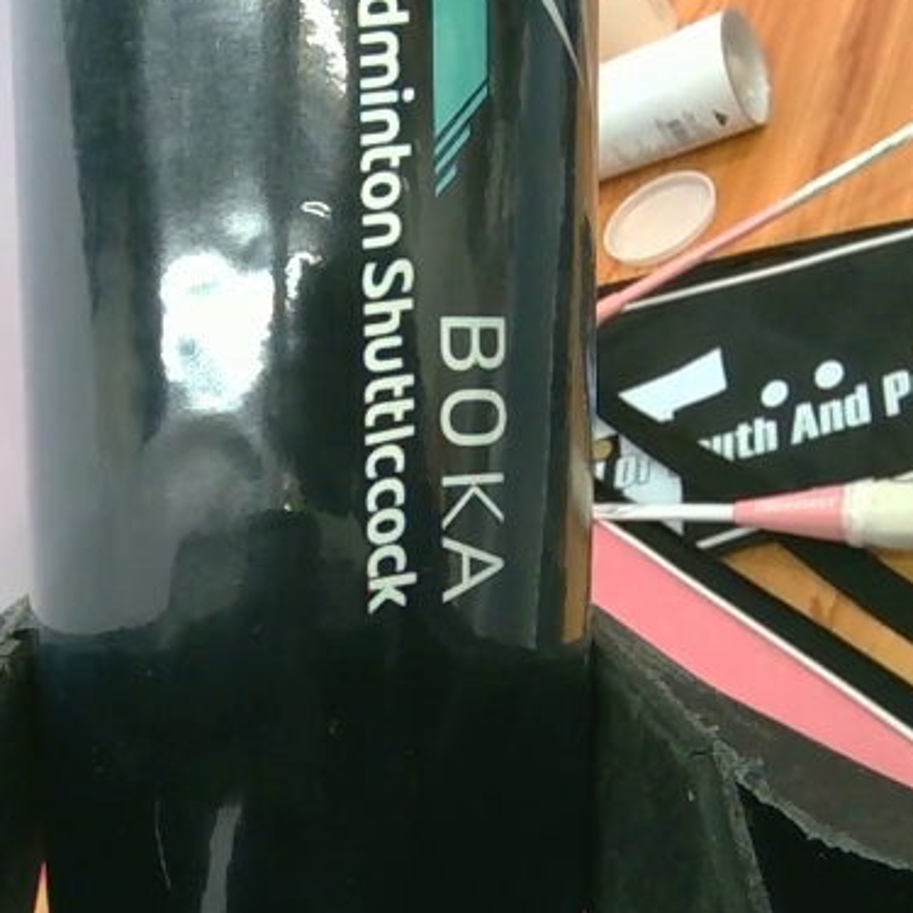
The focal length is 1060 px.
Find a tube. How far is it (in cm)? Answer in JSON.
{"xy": [303, 93], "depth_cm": 9.5}
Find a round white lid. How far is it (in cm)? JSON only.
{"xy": [661, 220], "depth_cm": 59.5}
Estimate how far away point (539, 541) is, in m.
0.107
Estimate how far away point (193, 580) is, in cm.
10.0
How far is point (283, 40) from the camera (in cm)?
9.5
